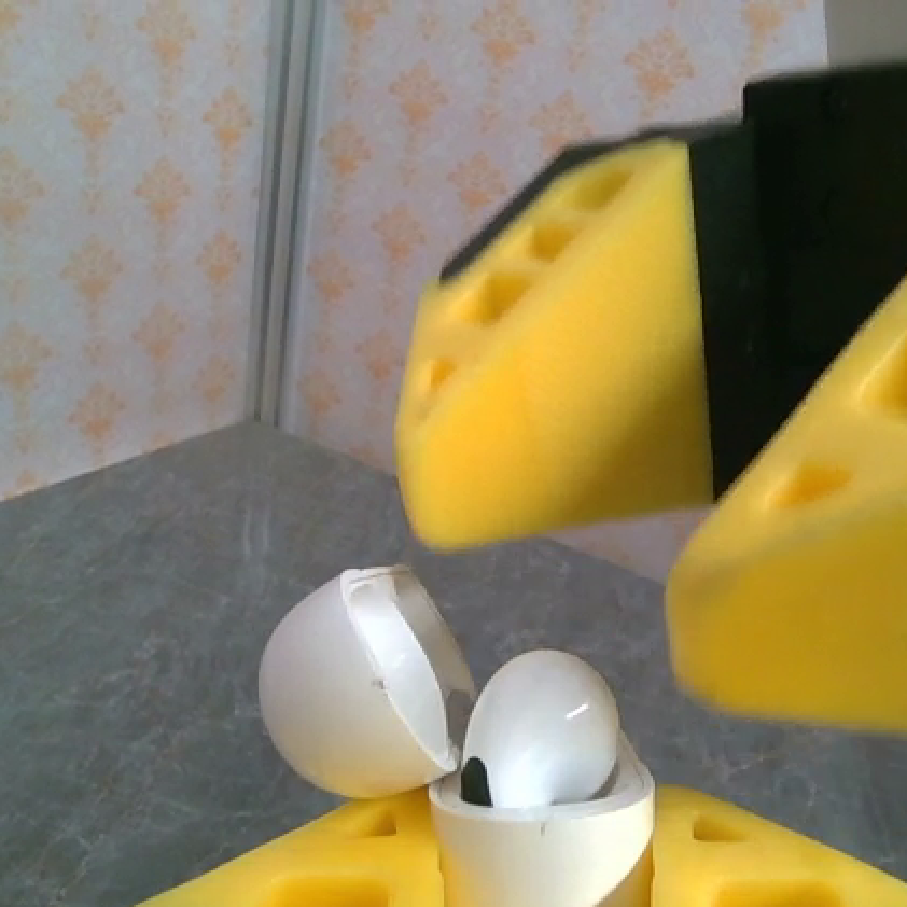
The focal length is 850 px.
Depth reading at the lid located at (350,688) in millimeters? Seen from the camera, the lid located at (350,688) lies at a depth of 72 mm.
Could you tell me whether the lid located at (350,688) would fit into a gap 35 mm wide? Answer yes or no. Yes
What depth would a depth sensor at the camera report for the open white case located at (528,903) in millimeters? The picture puts the open white case located at (528,903) at a depth of 69 mm.
